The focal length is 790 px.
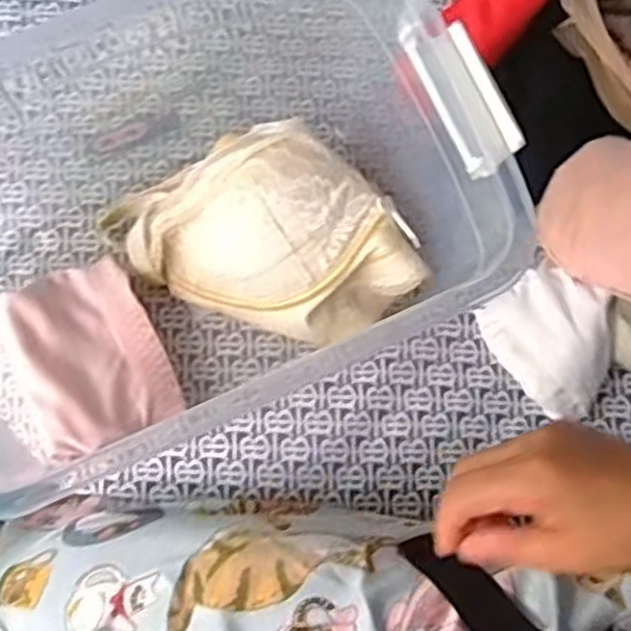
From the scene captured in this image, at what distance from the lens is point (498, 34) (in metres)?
0.567

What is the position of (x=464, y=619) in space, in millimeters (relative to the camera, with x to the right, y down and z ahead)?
(80, 162, 419)

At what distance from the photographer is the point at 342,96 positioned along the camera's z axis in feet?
2.034

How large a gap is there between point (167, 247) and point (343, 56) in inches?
8.32

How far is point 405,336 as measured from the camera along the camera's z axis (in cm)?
57.9

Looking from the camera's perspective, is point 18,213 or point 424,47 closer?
point 424,47

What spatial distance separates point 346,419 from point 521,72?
0.957ft

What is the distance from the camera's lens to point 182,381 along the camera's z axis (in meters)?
0.569

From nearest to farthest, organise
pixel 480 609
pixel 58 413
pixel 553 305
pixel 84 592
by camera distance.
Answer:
pixel 480 609
pixel 84 592
pixel 58 413
pixel 553 305

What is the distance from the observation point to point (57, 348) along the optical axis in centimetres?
53.4

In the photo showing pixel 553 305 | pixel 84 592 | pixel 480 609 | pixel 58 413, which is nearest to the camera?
pixel 480 609

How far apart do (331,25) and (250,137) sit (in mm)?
153

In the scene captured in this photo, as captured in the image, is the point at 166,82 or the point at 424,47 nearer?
the point at 424,47

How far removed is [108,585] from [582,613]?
0.884ft

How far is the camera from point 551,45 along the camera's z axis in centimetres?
59.0

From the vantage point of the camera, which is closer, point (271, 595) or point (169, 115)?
point (271, 595)

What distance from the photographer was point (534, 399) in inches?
22.47

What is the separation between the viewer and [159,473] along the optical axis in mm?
557

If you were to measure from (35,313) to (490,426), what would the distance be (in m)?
0.329

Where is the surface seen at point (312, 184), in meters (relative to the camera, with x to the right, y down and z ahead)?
(-0.002, -0.082, 0.505)

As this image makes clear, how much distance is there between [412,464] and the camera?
565 millimetres

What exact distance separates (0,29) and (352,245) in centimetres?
34.3

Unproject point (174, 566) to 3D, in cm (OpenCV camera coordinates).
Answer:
(-8.2, 14.7, 45.8)
